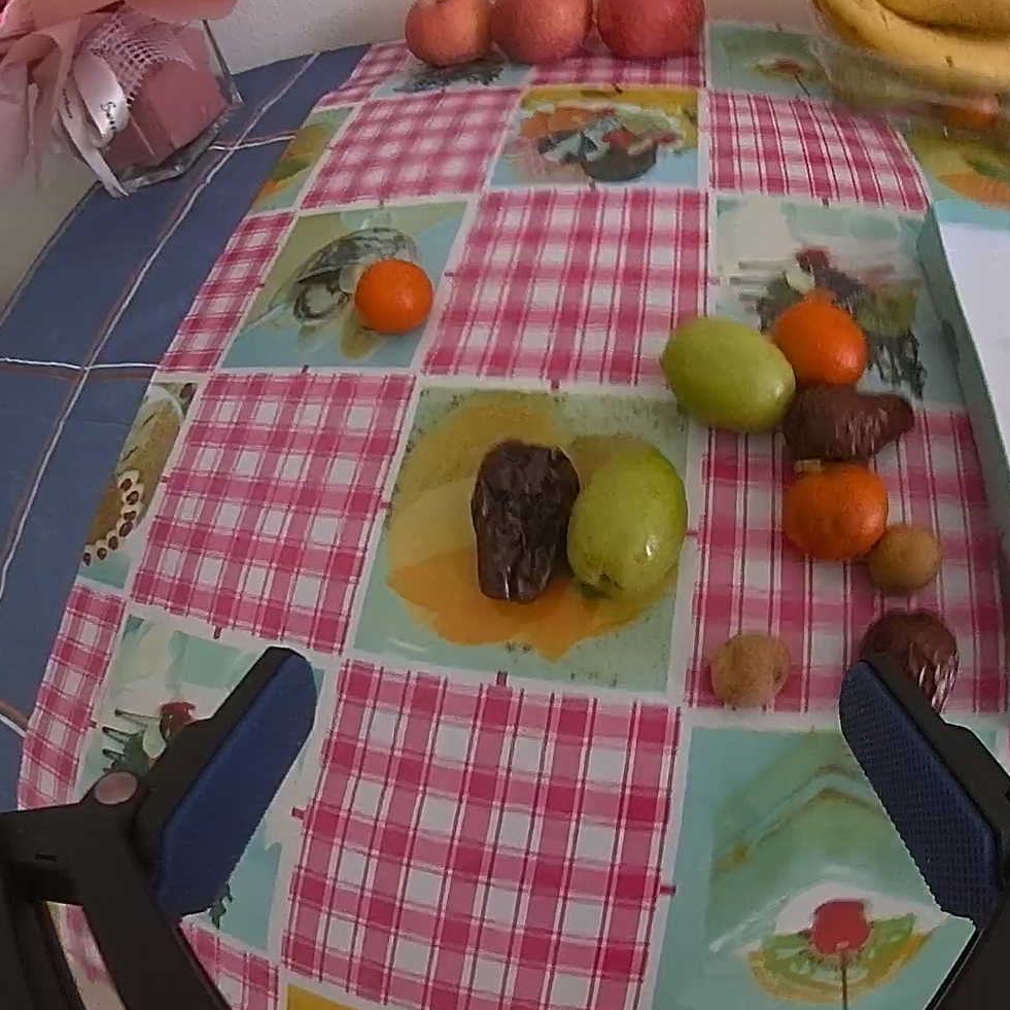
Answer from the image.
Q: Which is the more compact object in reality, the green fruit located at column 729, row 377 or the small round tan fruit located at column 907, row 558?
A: The small round tan fruit.
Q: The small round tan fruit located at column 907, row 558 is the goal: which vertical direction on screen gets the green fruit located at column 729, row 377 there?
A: Down.
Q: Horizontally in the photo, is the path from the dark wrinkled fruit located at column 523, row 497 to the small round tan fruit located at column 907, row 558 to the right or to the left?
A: Right.
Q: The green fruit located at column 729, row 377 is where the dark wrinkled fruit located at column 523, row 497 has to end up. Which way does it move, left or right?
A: Right.
